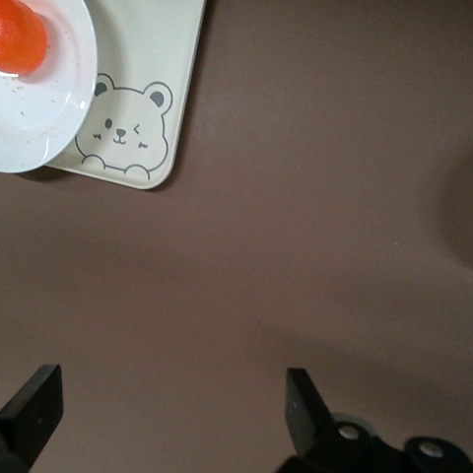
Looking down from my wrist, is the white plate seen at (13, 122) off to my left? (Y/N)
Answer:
Y
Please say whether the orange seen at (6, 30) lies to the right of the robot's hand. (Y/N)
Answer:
N
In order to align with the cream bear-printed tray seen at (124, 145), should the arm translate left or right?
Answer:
That's left.
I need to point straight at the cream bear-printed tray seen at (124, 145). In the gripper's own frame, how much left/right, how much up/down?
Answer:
It's 0.071 metres to the left and 0.131 metres up in the gripper's frame.
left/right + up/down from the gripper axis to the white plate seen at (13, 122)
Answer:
In the gripper's own frame, pointing the fingers straight at the white plate seen at (13, 122) calls for a shift of 0.209 metres to the left and 0.162 metres up.
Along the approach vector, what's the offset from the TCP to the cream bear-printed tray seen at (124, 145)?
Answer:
0.269 metres.
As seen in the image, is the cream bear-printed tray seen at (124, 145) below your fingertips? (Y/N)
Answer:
N.
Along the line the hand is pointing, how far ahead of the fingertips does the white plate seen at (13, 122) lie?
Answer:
Approx. 0.305 metres.
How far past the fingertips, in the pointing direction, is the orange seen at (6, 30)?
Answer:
0.247 metres.
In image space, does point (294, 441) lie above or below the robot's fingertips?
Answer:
In the camera image, point (294, 441) is below the robot's fingertips.
